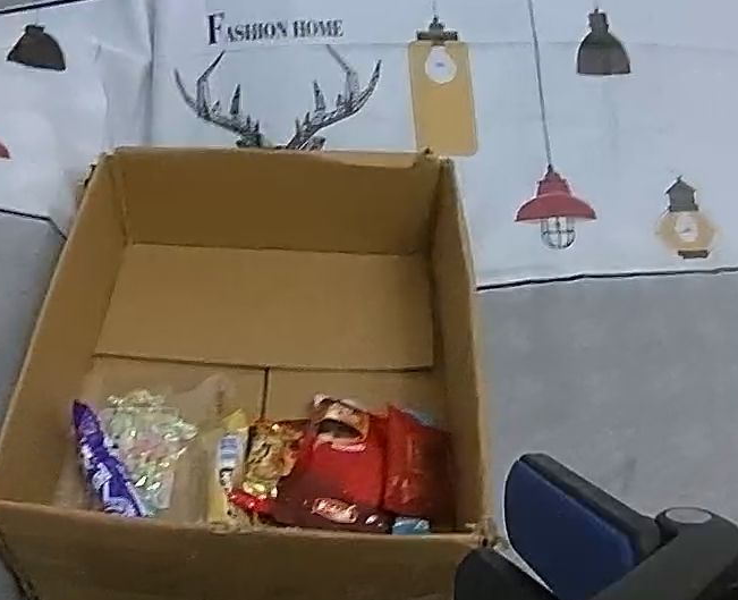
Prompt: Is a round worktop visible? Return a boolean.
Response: False

